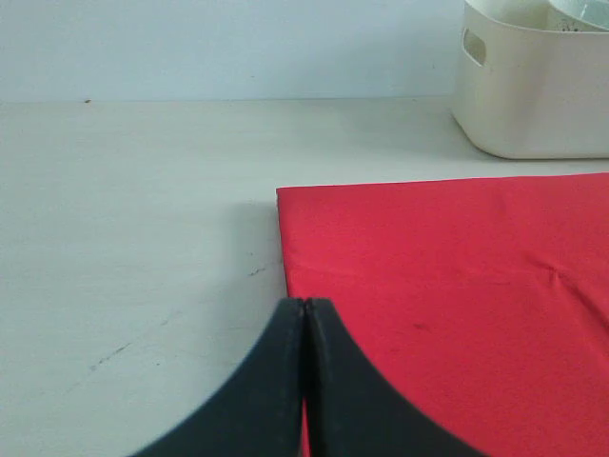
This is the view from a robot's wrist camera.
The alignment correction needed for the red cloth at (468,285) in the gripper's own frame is 0.119m right and 0.102m down.
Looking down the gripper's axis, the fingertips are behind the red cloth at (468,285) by 0.201m.
